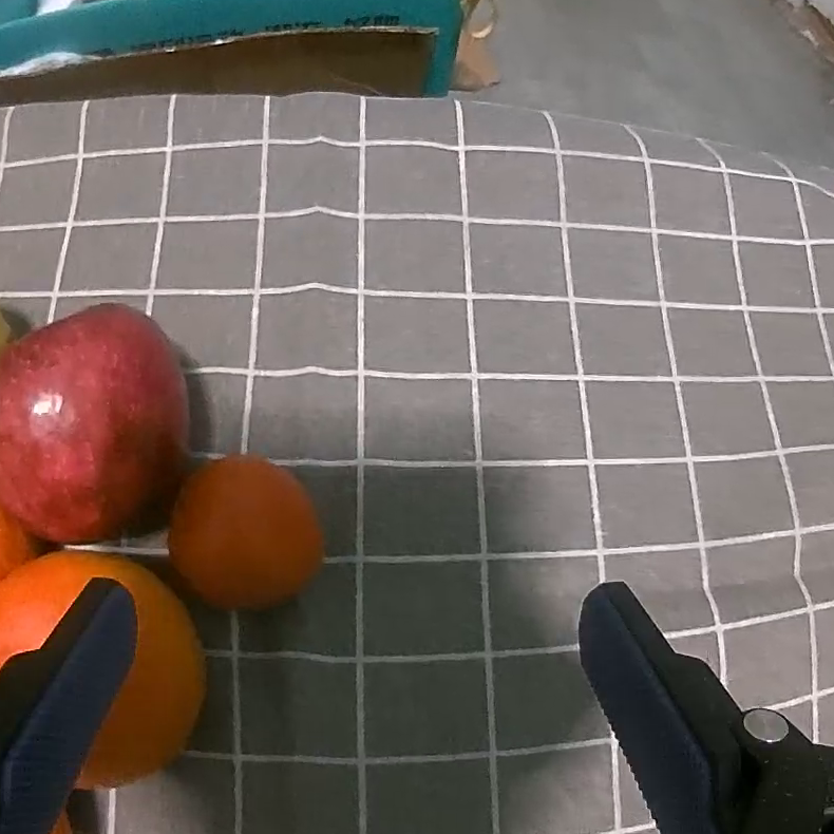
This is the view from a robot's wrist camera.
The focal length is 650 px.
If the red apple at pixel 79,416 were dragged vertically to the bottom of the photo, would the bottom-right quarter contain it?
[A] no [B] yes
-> A
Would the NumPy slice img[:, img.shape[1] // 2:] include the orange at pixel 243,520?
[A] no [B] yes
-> A
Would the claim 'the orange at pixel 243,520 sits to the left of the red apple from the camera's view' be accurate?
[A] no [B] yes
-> A
